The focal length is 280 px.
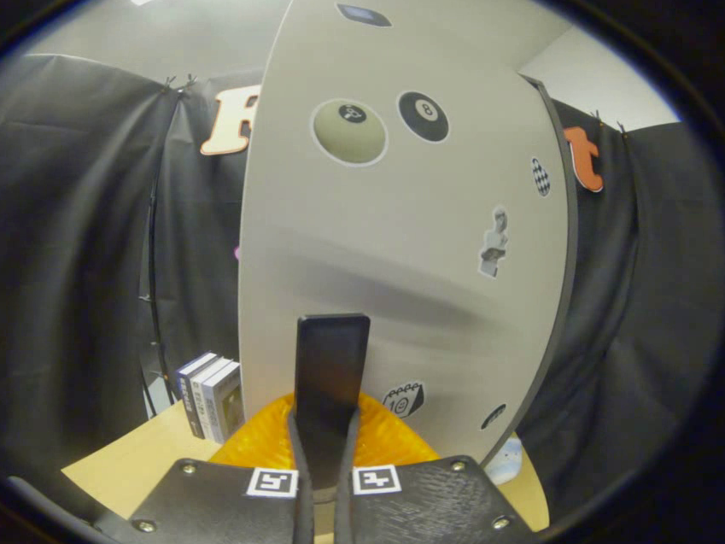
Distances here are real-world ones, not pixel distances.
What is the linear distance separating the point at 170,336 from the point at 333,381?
956 millimetres

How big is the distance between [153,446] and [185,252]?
672 mm

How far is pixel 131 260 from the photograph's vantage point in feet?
2.30

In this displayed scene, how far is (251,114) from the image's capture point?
683mm

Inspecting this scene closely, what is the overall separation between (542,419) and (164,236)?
1.63m

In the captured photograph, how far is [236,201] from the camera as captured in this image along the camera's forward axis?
0.72 metres

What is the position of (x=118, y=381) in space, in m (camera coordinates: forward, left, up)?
(0.635, 0.858, -0.443)

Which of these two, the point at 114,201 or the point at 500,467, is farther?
the point at 114,201

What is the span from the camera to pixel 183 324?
774 millimetres

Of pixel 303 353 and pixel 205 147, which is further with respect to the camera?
pixel 205 147

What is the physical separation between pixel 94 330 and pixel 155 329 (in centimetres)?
24.4

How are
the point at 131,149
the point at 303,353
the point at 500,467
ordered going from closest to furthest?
the point at 303,353 → the point at 500,467 → the point at 131,149

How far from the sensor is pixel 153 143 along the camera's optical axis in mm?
663

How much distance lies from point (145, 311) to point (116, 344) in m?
0.18

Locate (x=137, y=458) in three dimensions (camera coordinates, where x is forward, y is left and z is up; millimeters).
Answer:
(349, 521, -515)

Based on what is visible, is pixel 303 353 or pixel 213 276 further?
pixel 213 276

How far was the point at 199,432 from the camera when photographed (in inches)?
20.21

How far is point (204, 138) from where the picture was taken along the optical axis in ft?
2.31

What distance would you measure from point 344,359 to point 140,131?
3.465ft

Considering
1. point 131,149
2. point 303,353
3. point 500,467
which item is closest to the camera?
point 303,353

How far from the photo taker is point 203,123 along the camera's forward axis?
0.70 meters

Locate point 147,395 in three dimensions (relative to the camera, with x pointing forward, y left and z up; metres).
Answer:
(0.784, 0.866, -0.581)

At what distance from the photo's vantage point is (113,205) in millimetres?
600
